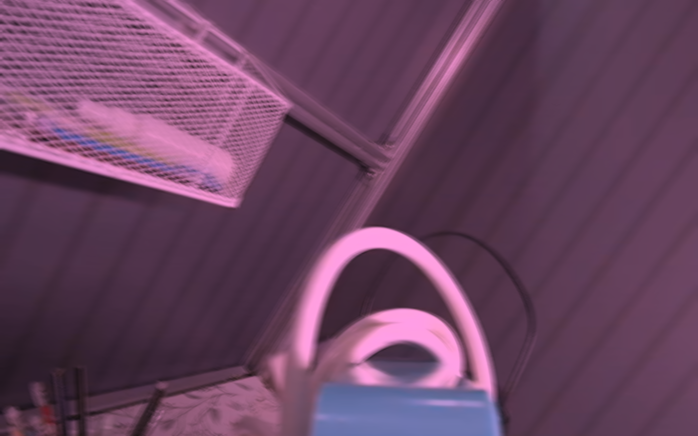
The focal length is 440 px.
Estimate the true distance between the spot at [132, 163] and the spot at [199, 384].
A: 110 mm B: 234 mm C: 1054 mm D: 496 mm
D
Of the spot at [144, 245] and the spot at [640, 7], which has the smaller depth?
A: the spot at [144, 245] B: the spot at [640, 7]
A
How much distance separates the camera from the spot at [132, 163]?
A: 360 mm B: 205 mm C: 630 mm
A
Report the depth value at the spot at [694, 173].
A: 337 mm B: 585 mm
B
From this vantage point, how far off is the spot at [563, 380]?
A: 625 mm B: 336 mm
A
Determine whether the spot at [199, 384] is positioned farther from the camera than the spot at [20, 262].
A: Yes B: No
A
